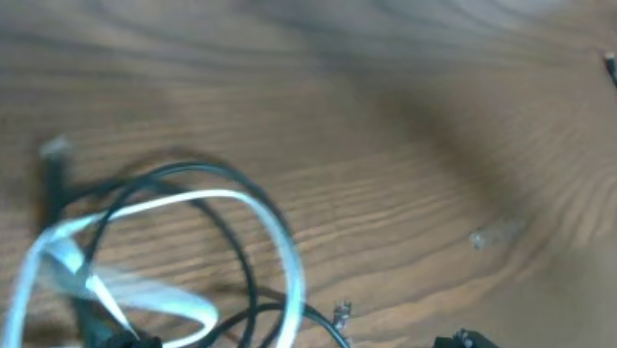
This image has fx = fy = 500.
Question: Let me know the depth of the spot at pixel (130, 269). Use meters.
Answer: 0.244 m

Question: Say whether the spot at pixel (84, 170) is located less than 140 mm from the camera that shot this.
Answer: No

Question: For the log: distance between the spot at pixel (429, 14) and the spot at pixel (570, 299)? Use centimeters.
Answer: 29.3 cm

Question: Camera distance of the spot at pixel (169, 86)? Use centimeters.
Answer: 28.5 cm

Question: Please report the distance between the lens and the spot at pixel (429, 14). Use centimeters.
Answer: 45.8 cm

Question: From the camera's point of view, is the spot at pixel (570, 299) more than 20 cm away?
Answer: Yes

